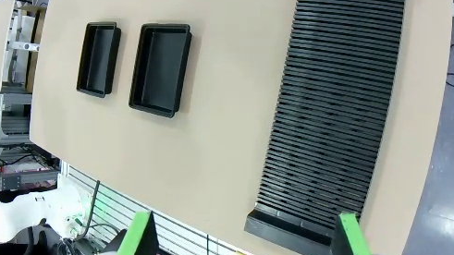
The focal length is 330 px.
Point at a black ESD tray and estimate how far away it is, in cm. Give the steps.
Pixel: (164, 43)
Opposite edges: (152, 113), (167, 24)
Size in the image = sqrt((167 - 152)^2 + (113 - 24)^2) = 90 px
Physical size ≈ 19.2 cm
Depth = focal length * physical size / size in the image = 330 * 19.2 / 90 = 70.4 cm
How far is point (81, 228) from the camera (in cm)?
105.6
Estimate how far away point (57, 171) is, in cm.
220.2
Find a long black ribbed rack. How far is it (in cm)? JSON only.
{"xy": [333, 105], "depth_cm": 49.7}
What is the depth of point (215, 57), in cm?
63.3
